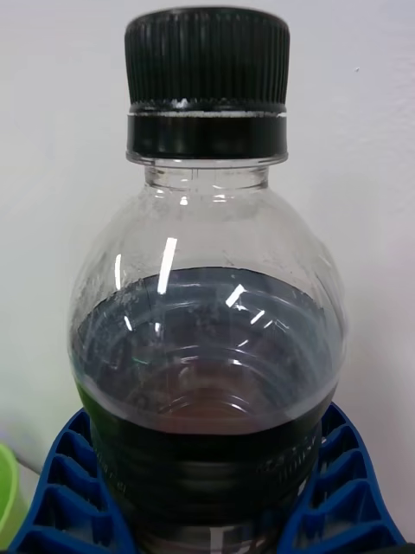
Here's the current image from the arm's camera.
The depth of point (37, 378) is 0.383 m.
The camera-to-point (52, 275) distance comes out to 0.297 m.
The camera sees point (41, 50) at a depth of 0.215 m.
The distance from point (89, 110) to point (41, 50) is 0.046 m.
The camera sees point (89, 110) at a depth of 0.223 m.
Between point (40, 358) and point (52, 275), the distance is 0.120 m.
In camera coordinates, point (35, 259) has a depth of 0.297 m.
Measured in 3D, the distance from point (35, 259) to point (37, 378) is 0.162 m.
